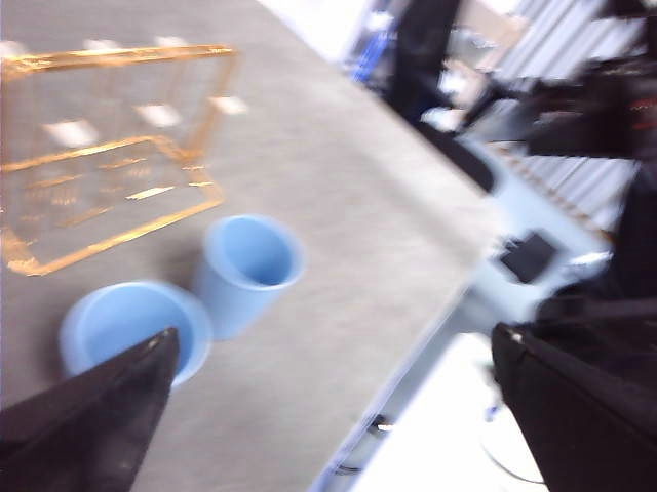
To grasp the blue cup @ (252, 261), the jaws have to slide left.
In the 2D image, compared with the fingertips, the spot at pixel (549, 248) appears higher.
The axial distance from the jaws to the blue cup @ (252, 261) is 31.7 cm.
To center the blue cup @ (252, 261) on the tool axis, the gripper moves 8.4 cm left and 10.6 cm down.
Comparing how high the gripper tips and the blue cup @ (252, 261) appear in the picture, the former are lower.
